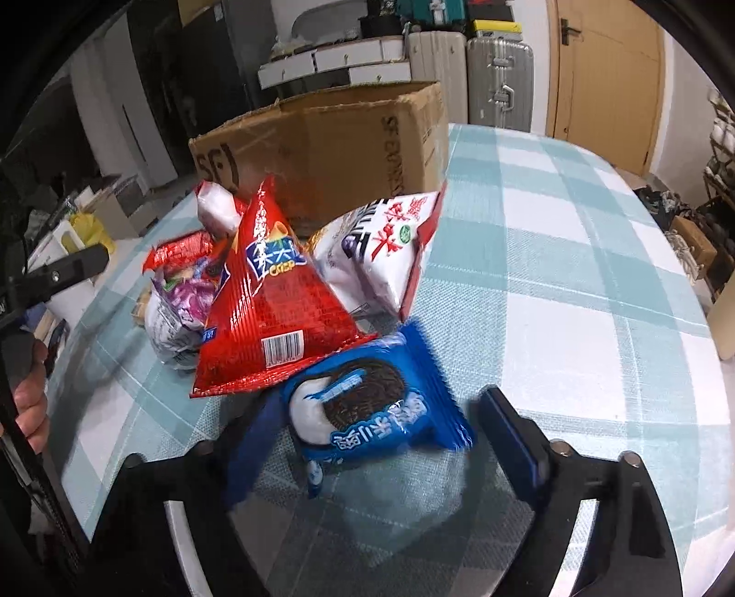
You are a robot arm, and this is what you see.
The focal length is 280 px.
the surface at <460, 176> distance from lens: 0.268 metres.
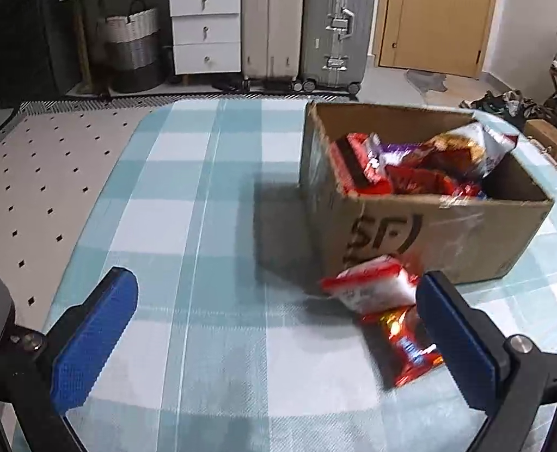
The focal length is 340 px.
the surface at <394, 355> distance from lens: 0.241 metres.
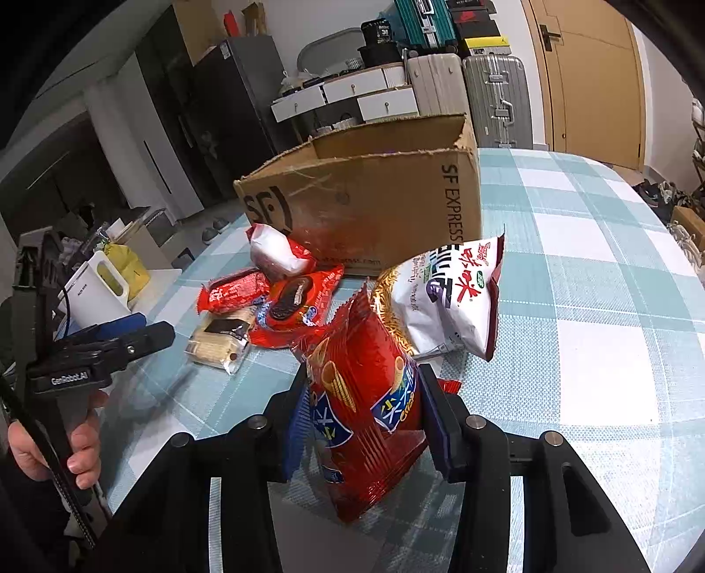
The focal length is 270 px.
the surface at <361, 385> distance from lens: 0.090 metres.
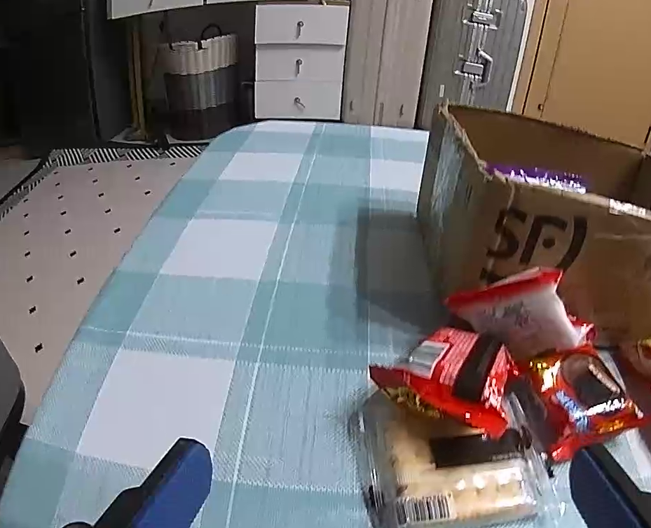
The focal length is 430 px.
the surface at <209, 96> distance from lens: 1.667 metres.
